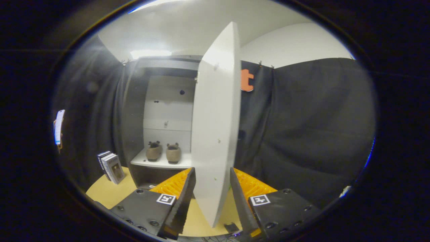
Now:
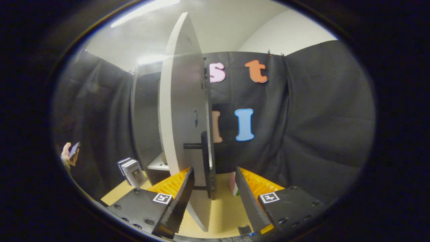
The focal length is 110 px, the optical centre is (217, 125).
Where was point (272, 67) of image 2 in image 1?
[261, 77]
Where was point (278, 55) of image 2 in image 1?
[269, 67]
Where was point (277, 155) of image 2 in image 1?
[253, 159]
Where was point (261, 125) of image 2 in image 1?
[241, 131]
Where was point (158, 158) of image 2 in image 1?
[141, 154]
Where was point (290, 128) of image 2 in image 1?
[268, 135]
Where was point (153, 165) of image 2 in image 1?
[136, 160]
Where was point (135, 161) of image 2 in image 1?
[115, 155]
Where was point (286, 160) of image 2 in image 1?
[262, 165]
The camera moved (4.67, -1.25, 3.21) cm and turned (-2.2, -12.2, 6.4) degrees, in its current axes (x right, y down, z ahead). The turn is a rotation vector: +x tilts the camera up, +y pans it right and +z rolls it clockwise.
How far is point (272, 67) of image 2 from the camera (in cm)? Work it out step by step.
Match in image 1: (261, 77)
Lens distortion: too large to triangulate
Depth ≈ 71.6 cm
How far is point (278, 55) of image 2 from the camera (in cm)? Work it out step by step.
Match in image 1: (269, 67)
Lens distortion: too large to triangulate
Depth ≈ 67.1 cm
